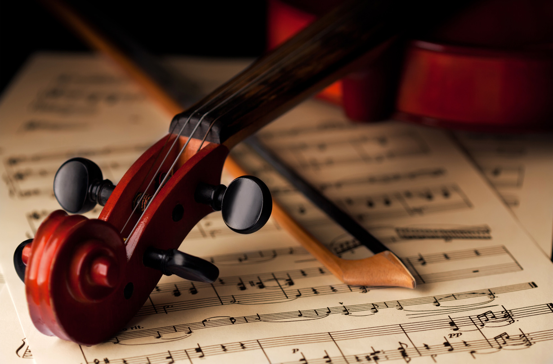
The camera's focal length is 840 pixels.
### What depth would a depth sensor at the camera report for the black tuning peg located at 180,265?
approximately 346 mm

